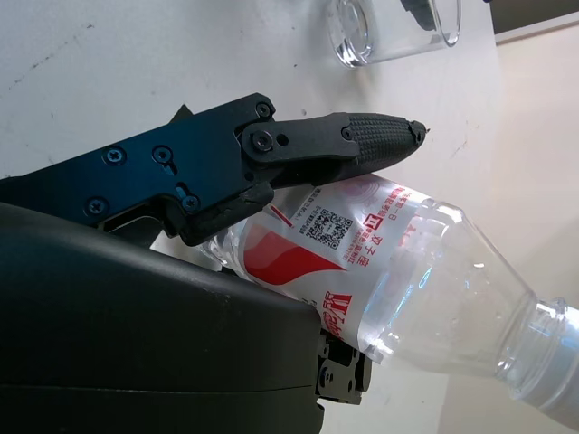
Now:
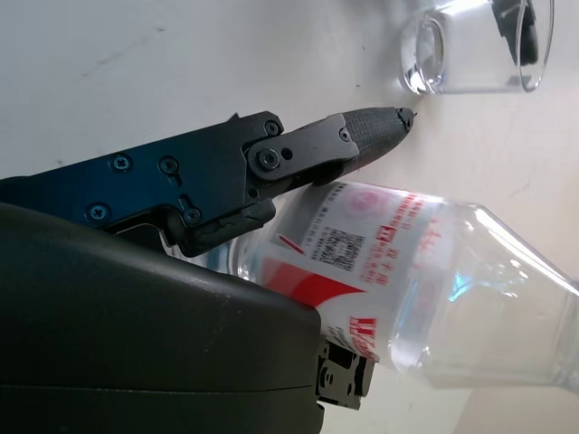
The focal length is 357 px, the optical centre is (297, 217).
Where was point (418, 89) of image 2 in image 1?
[351, 63]
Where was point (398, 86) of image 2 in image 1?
[333, 62]
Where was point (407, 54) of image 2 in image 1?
[335, 31]
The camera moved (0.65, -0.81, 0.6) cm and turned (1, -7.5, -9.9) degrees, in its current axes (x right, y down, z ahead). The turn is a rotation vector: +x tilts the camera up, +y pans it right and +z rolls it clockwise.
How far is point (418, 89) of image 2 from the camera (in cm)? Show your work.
Match in image 1: (351, 63)
Lens distortion: small
With the camera's turn undone = (351, 63) rotated by (-1, 7.5, 9.9) degrees = (425, 81)
Disparity in y = 81 - 89 = -8 px, too small to triangulate
Estimated depth ≈ 25.2 cm
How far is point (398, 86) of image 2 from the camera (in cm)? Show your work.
Match in image 1: (333, 62)
Lens distortion: small
With the camera's turn undone = (333, 62) rotated by (-1, 7.5, 9.9) degrees = (407, 78)
Disparity in x = 407 - 398 = 9 px, too small to triangulate
Estimated depth ≈ 24.2 cm
